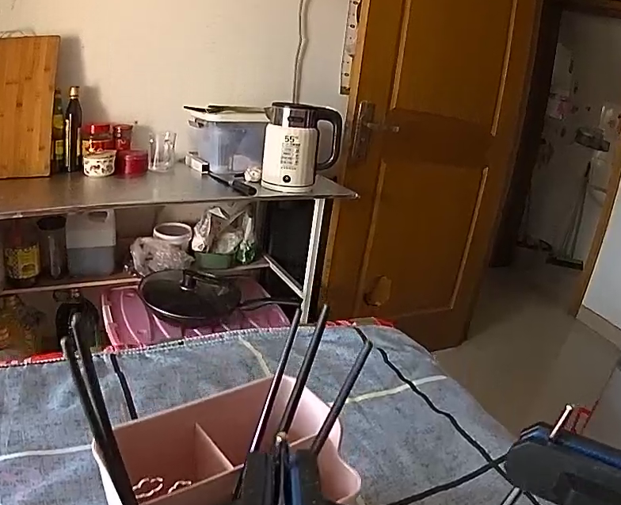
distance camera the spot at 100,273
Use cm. Close to 143.0 centimeters.
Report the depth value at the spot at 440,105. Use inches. About 61.8 inches.
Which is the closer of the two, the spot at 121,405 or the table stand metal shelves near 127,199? the spot at 121,405
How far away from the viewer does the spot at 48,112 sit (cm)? Approximately 125.3 centimeters.
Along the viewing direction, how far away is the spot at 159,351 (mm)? Approximately 561 millimeters.
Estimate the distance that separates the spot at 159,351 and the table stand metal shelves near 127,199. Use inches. About 26.9 inches.
